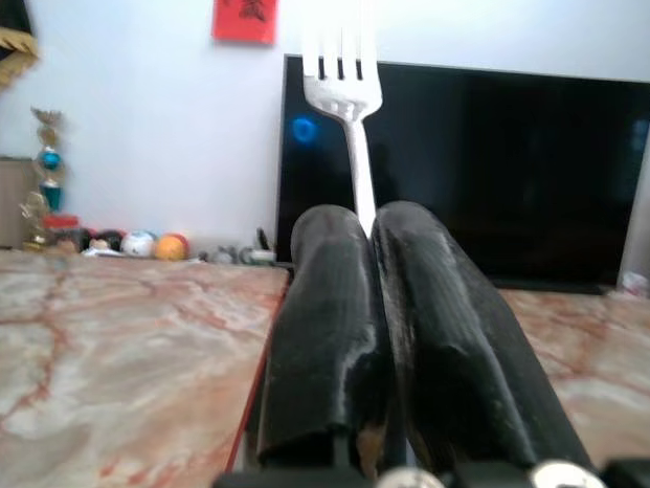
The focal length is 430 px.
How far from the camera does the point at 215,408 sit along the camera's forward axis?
40.6 cm

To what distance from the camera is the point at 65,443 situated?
0.34 m

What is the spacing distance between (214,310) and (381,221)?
62.6 centimetres

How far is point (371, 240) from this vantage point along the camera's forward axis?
0.09 m

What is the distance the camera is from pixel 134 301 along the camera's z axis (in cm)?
68.5

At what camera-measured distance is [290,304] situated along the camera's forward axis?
7.1 cm

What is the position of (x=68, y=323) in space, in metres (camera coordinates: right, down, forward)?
(-0.357, 0.110, 0.572)

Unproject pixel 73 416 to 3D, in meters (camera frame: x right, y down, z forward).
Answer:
(-0.228, 0.156, 0.374)

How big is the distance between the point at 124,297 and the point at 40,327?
0.507 feet

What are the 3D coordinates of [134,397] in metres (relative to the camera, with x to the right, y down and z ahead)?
(-0.191, 0.153, 0.412)

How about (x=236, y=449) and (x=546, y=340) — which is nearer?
(x=236, y=449)

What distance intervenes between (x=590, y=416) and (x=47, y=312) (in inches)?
28.48

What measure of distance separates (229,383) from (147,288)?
1.268 feet

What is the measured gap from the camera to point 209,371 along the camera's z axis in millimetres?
480

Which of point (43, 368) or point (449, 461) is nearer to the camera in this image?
point (449, 461)

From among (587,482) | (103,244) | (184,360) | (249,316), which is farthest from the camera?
(103,244)

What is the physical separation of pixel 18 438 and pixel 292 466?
39.3 cm

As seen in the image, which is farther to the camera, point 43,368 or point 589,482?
point 43,368

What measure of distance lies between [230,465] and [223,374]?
153mm

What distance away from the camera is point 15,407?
377 mm

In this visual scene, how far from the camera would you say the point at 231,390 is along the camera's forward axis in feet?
1.46

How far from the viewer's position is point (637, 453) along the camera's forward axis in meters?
0.41

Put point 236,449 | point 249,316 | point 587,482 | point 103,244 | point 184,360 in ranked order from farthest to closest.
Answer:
point 103,244, point 249,316, point 184,360, point 236,449, point 587,482
